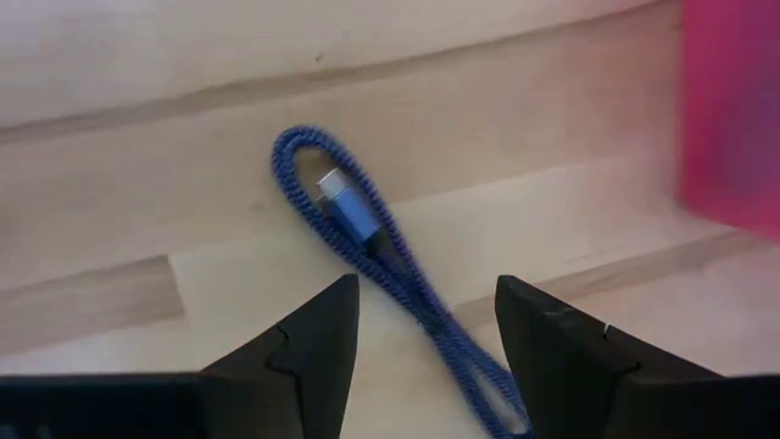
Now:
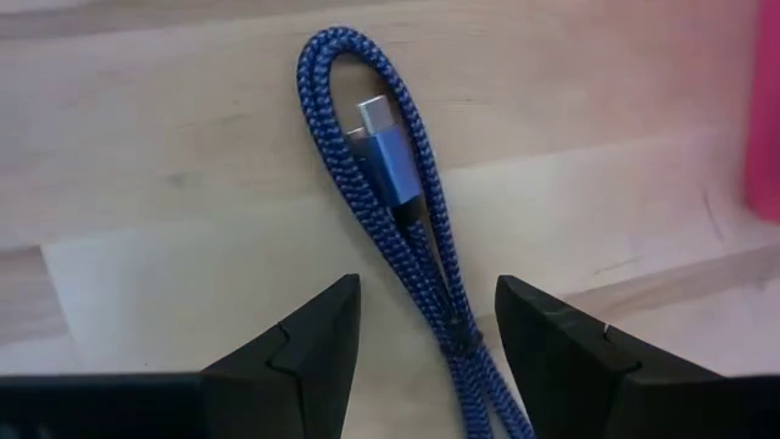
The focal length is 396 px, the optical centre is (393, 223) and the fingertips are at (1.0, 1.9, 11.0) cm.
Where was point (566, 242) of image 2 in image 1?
[535, 242]
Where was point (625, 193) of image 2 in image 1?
[580, 204]
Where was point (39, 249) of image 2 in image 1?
[166, 257]
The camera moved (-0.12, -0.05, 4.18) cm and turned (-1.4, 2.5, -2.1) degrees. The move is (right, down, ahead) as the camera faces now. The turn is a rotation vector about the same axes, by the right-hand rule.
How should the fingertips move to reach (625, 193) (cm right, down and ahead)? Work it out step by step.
Same point in image 1: (580, 204)
Lens distortion: small
Without the rotation = (580, 204) rotated by (1.4, -2.5, 2.1) degrees = (560, 201)
Shift in x = 560 − 625 = -65 px
Pixels from centre = 560 − 393 = 167 px
Depth = (focal length × move right − pixels from centre × move ahead) ÷ shift = (396 × (-0.12) − 167 × 4.18) ÷ (-65) = (-47.52 − 698.06) ÷ (-65) = -745.58 ÷ (-65) = 11.5 cm
Right of the camera = (x − centre x) × depth ÷ focal length = (625 − 393) × 11.5 ÷ 396 = 6.7 cm
Down from the camera = (y − centre y) × depth ÷ focal length = (193 − 223) × 11.5 ÷ 396 = -0.9 cm
Offset = (right, down, depth) − fingertips = (6.7, -0.9, 11.5) − (1.0, 1.9, 11.0) = (5.7, -2.8, 0.5) cm
Between the fingers? no
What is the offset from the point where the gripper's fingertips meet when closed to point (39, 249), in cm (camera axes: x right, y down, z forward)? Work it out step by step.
Same point in image 1: (166, 257)
Lens distortion: small
Without the rotation = (166, 257) rotated by (1.4, -2.5, 2.1) degrees = (142, 239)
Shift in x = 142 − 39 = 103 px
Pixels from centre = 142 − 393 = -251 px
Depth = (focal length × move right − pixels from centre × move ahead) ÷ shift = (396 × (-0.12) − (-251) × 4.18) ÷ 103 = (-47.52 − (-1049.18)) ÷ 103 = 1001.66 ÷ 103 = 9.7 cm
Right of the camera = (x − centre x) × depth ÷ focal length = (39 − 393) × 9.7 ÷ 396 = -8.7 cm
Down from the camera = (y − centre y) × depth ÷ focal length = (249 − 223) × 9.7 ÷ 396 = 0.6 cm
Offset = (right, down, depth) − fingertips = (-8.7, 0.6, 9.7) − (1.0, 1.9, 11.0) = (-9.7, -1.3, -1.3) cm
Between the fingers? no
